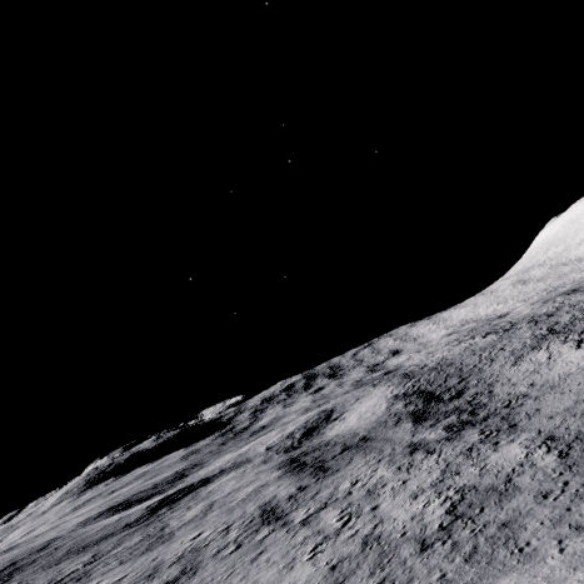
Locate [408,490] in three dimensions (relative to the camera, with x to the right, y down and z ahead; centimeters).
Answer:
(602, 1050, 2077)

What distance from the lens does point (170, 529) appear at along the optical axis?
35.3 m

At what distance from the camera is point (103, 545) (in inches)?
1588

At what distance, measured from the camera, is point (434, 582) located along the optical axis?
35.4 feet

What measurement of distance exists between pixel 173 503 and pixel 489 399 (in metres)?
39.5

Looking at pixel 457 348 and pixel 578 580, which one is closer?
pixel 578 580

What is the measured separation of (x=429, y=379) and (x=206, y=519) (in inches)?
1432

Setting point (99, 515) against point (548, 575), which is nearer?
point (548, 575)

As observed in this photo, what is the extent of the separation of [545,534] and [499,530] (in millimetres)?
1682

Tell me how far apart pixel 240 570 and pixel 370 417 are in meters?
34.2

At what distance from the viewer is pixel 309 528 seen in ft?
69.8

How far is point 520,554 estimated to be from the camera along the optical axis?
10464 millimetres

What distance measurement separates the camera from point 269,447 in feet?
208

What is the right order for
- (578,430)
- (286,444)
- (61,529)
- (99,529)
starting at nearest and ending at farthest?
(578,430), (99,529), (286,444), (61,529)

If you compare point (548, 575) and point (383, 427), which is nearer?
point (548, 575)

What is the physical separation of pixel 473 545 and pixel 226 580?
40.7 feet

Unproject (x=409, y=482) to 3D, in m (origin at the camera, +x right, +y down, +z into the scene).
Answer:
(6.47, 10.68, 22.11)

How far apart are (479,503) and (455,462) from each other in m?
7.27

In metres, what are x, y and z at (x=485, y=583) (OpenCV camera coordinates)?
(4.71, 7.17, 9.72)

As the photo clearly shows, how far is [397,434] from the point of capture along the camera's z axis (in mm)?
37594

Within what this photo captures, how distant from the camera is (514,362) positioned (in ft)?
156

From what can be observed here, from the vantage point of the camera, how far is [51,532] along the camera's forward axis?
245 feet

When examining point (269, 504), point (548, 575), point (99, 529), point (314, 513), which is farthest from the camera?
point (99, 529)
